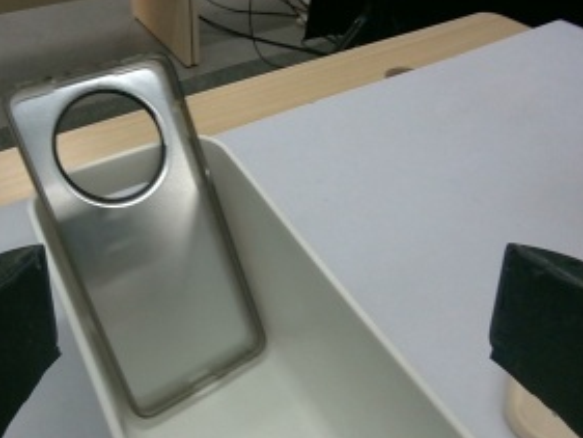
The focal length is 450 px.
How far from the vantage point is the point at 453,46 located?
23.42 inches

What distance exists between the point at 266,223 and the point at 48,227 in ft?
0.320

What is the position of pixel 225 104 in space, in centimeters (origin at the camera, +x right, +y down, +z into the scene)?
(-6.9, -11.8, 46.3)

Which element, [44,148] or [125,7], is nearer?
[44,148]

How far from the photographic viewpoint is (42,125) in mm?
186

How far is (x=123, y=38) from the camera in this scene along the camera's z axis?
1.908m

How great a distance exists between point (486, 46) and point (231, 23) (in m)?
1.720

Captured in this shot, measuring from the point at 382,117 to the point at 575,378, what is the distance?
37.6 centimetres

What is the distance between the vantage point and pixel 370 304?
284mm

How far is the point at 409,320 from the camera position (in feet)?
0.916

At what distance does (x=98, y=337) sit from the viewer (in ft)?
0.673

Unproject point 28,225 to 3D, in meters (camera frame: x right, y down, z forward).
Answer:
(-0.183, 0.004, 0.292)

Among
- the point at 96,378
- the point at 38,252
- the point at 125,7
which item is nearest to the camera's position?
the point at 38,252

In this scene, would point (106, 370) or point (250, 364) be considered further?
point (250, 364)

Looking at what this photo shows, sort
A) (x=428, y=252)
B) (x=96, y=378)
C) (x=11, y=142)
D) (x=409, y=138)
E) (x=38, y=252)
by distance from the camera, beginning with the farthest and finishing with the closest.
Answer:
1. (x=11, y=142)
2. (x=409, y=138)
3. (x=428, y=252)
4. (x=96, y=378)
5. (x=38, y=252)

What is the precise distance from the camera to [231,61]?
1811 millimetres

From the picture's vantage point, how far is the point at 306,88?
0.496 metres

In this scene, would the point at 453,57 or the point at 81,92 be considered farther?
the point at 453,57

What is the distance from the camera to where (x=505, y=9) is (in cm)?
123.5

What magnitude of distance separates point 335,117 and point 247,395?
27.4 cm

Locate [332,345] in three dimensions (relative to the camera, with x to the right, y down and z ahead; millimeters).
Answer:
(17, 53, 192)

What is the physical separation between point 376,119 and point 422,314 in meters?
0.209

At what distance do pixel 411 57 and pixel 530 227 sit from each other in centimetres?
30.0
